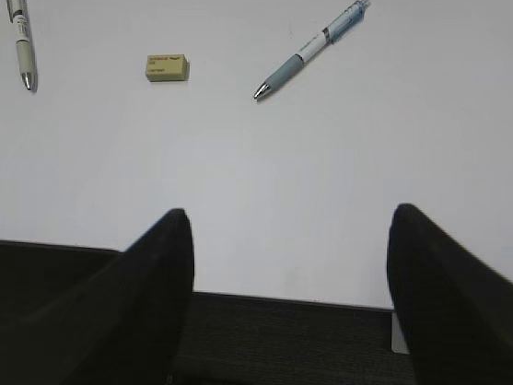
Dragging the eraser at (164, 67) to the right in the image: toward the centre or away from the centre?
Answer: toward the centre
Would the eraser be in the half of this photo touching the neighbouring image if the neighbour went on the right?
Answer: no
